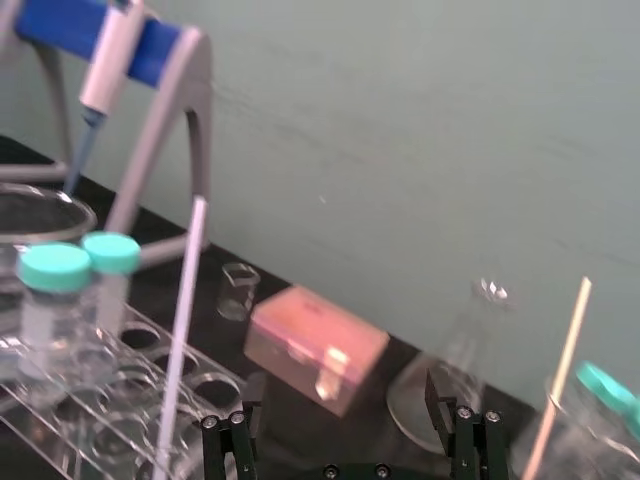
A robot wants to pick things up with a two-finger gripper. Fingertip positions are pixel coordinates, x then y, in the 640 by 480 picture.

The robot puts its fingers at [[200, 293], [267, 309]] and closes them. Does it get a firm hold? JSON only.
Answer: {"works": true}

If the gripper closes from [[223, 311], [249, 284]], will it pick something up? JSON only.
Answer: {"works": true}

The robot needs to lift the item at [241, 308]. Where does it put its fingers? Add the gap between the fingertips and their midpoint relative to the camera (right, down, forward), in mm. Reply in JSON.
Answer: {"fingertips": [[209, 290], [262, 301]], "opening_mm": 60, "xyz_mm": [-99, 56, 444]}

